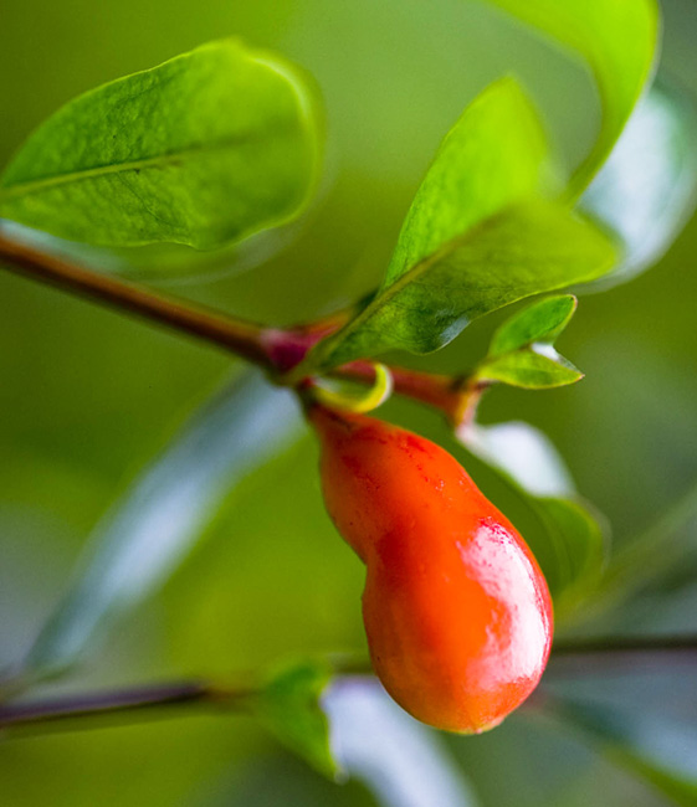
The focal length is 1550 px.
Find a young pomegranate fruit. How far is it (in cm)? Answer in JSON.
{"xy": [435, 574], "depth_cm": 10.1}
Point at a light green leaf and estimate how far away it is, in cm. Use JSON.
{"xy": [164, 518], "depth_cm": 16.0}
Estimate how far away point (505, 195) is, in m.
0.088
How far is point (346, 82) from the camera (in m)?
0.210
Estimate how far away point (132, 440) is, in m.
0.216
